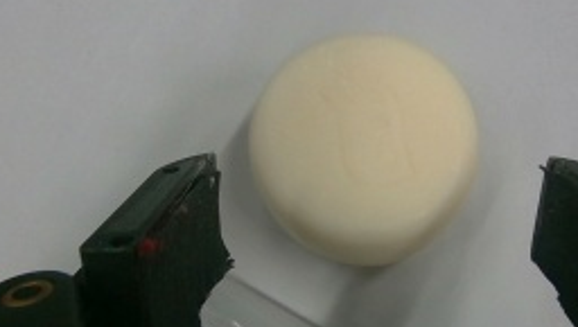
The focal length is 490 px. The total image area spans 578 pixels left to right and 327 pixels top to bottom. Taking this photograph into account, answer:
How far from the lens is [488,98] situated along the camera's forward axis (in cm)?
16.7

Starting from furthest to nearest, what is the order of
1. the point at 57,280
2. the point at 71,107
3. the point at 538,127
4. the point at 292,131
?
the point at 71,107 → the point at 538,127 → the point at 292,131 → the point at 57,280

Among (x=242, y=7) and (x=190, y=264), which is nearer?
(x=190, y=264)

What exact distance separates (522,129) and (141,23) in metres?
0.147

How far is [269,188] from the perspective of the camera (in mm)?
133

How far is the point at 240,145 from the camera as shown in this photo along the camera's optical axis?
0.173 metres

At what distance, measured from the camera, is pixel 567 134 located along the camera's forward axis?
0.160 meters

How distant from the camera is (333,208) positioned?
127 millimetres

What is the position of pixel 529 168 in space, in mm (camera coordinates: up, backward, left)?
(-1, -158, -81)

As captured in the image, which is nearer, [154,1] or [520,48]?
[520,48]

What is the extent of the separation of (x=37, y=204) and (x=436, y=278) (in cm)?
13.7

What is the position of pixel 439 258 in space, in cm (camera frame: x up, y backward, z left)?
(-3.0, -15.2, -4.8)

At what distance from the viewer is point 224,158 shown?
0.172 metres

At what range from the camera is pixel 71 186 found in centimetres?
17.5

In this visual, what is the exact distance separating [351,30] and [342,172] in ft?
0.248

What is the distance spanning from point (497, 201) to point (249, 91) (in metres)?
0.095

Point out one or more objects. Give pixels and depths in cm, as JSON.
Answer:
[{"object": "soap", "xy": [364, 145], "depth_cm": 13.0}]

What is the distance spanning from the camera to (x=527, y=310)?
5.68 inches
